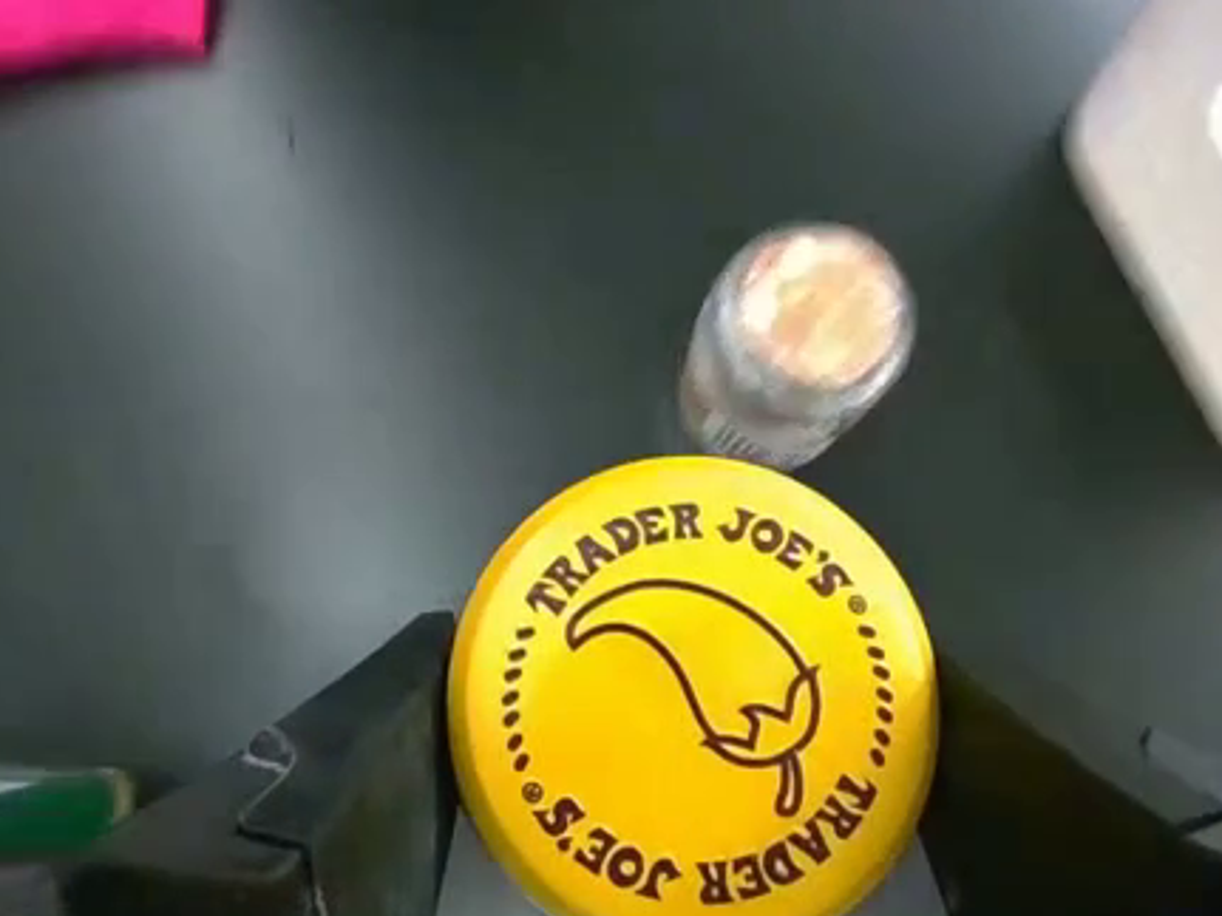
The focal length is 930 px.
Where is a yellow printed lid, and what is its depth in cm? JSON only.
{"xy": [690, 707], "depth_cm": 8.7}
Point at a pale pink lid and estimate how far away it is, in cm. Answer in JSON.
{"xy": [803, 338], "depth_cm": 17.5}
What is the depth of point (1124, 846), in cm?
6.4
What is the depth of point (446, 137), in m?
0.242
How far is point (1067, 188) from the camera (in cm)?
24.6
